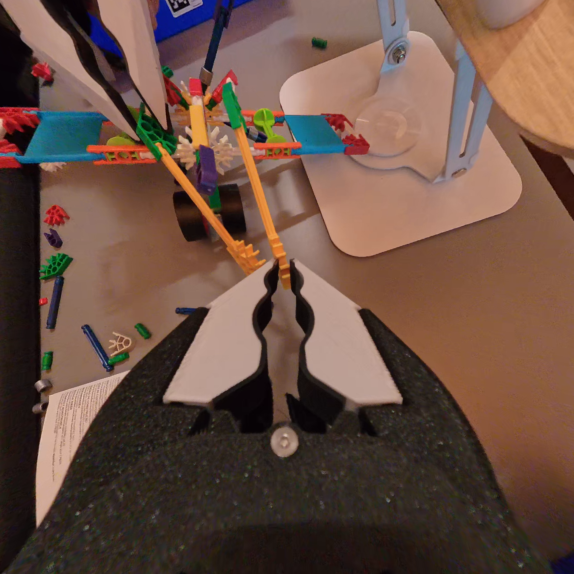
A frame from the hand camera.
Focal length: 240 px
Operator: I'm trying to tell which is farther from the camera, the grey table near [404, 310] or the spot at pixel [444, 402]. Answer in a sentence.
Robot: In this photo, of the grey table near [404, 310] and the spot at pixel [444, 402], the more distant one is the grey table near [404, 310].
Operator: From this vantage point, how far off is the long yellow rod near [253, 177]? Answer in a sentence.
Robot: The camera's distance to the long yellow rod near [253, 177] comes out to 0.154m.
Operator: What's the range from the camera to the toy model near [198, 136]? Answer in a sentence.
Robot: The toy model near [198, 136] is at a depth of 0.147m.
